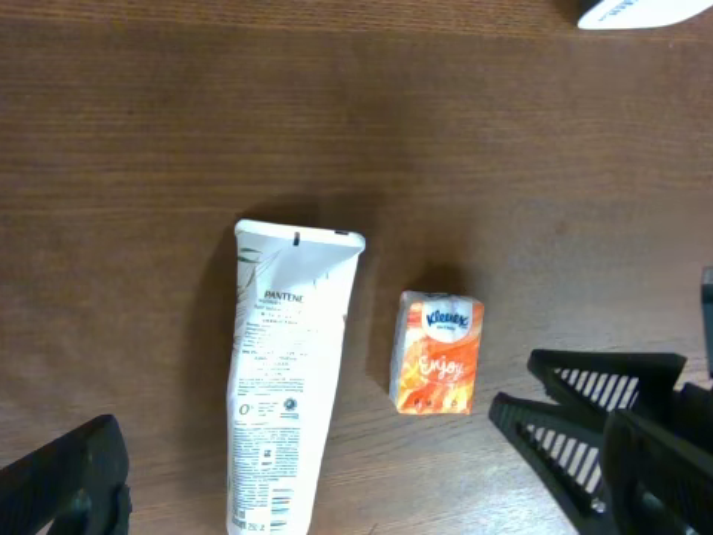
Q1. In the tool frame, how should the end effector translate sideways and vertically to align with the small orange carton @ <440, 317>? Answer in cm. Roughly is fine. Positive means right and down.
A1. [+5, +9]

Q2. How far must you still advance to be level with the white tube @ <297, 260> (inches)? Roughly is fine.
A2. 7

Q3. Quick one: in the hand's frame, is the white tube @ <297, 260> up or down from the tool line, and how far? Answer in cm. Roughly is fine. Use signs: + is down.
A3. +4

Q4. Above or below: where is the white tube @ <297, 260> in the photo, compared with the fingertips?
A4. above

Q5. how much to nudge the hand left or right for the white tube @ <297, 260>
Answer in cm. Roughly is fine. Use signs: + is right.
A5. -4

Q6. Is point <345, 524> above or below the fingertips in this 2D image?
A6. below

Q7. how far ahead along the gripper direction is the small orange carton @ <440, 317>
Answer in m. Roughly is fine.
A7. 0.18

